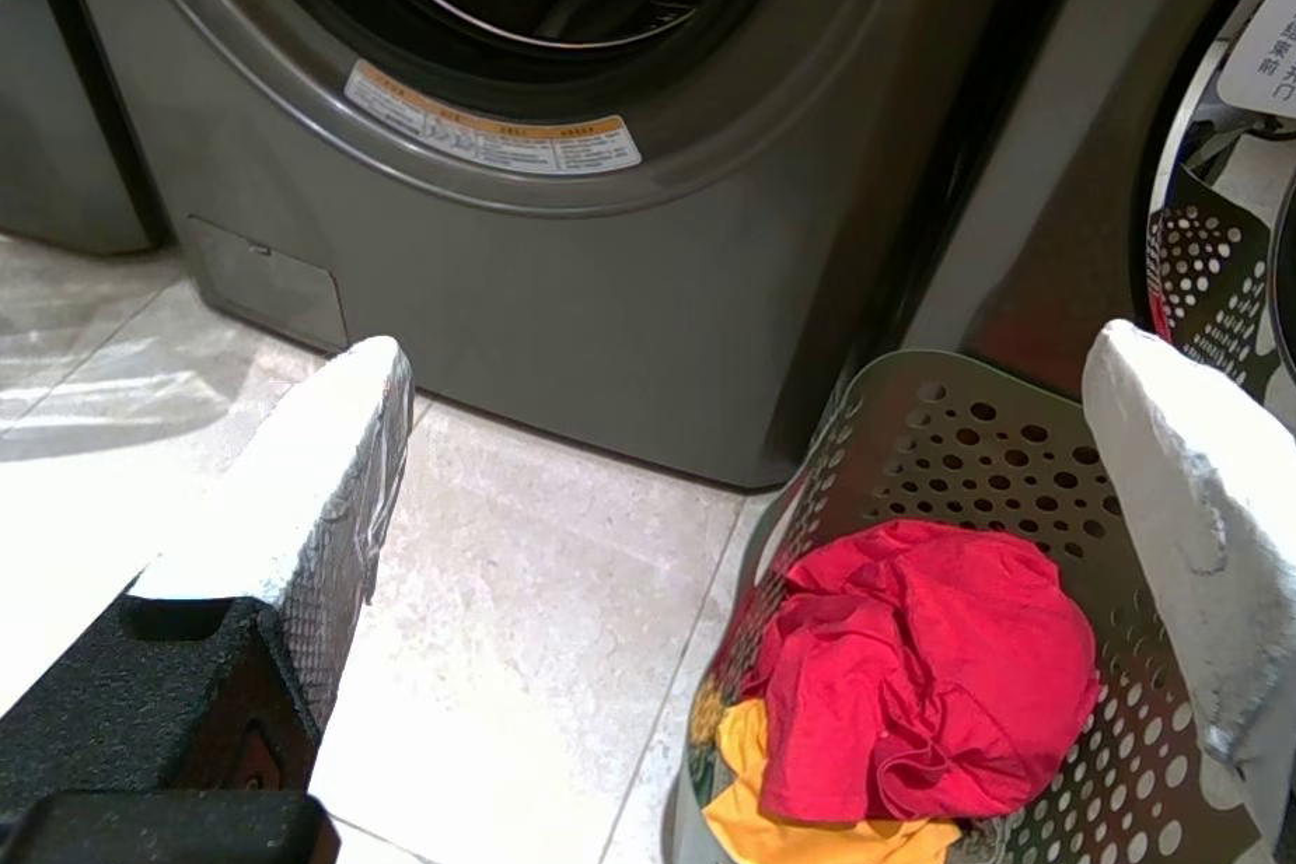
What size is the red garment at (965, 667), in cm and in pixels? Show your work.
Physical size ~ 25.3 cm
Edge pixels: (748, 677), (1094, 662)
Apparent size = sqrt((1094 - 748)**2 + (677 - 662)**2) = 346 px
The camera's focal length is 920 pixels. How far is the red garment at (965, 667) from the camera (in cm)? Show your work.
Depth = focal length * physical size / apparent size = 920 * 25.3 / 346 = 67.3 cm
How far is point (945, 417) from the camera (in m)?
0.68
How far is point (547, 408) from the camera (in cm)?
87.4
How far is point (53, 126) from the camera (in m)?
0.84
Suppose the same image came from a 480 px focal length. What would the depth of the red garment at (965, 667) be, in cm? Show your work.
Depth = focal length * physical size / apparent size = 480 * 25.3 / 346 = 35.1 cm
